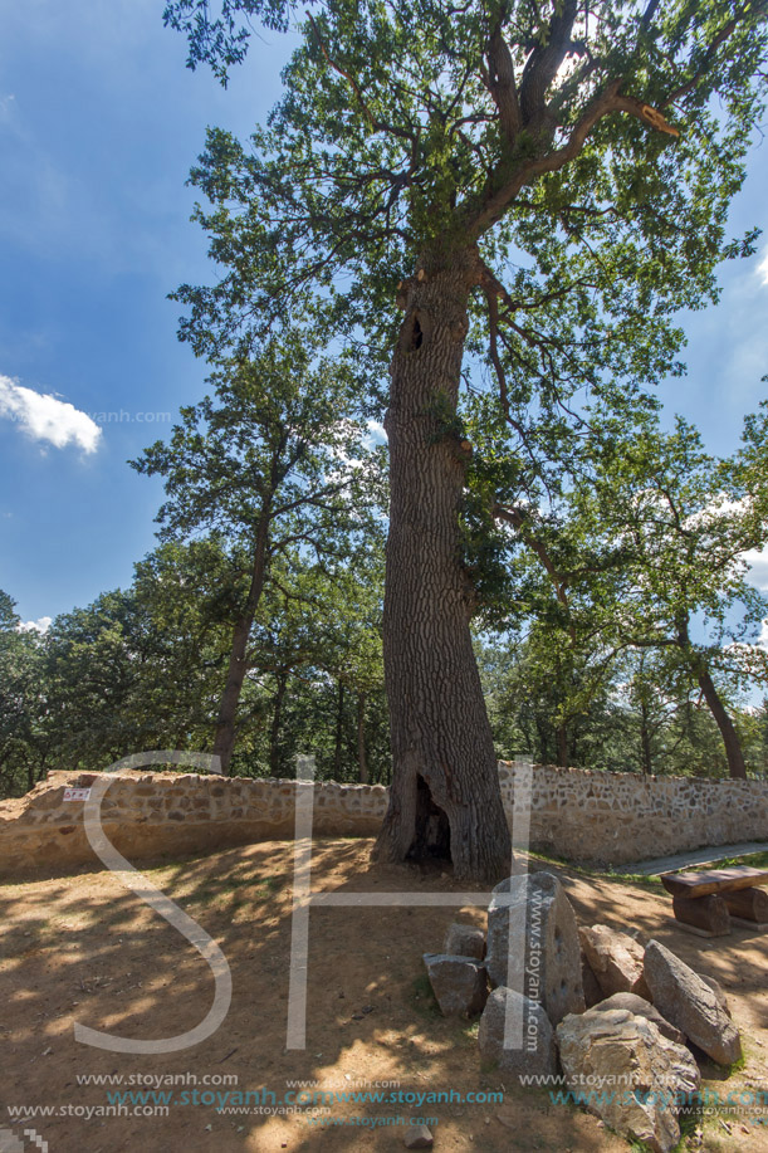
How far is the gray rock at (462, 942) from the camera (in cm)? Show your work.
Edges: (444, 939), (485, 946)
True size ≈ 27.5 cm
Size in the image = sqrt((485 - 444)^2 + (946 - 939)^2) = 42 px
Focal length ≈ 550 px
Distance = focal length * true size / size in the image = 550 * 27.5 / 42 = 360.1 cm
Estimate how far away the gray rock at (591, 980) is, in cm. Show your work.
Edges: (583, 954), (592, 1007)
True size ≈ 34.0 cm
Size in the image = sqrt((592 - 583)^2 + (1007 - 954)^2) = 54 px
Distance = focal length * true size / size in the image = 550 * 34.0 / 54 = 346.3 cm
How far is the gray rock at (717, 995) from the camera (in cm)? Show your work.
Edges: (700, 974), (730, 1017)
True size ≈ 31.7 cm
Size in the image = sqrt((730 - 700)^2 + (1017 - 974)^2) = 52 px
Distance = focal length * true size / size in the image = 550 * 31.7 / 52 = 335.3 cm
